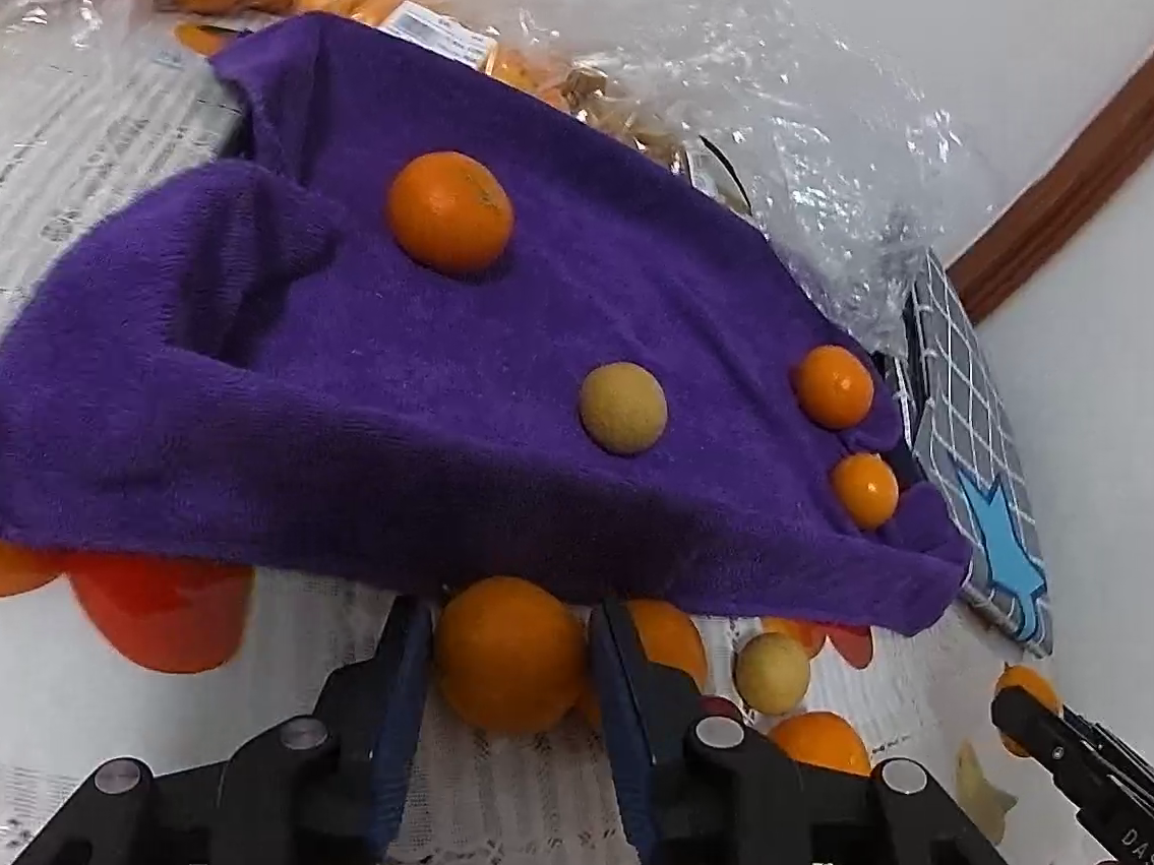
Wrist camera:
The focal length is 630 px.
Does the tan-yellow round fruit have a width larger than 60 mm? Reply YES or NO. NO
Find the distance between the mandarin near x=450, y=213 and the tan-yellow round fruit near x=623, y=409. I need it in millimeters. 78
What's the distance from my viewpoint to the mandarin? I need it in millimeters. 178
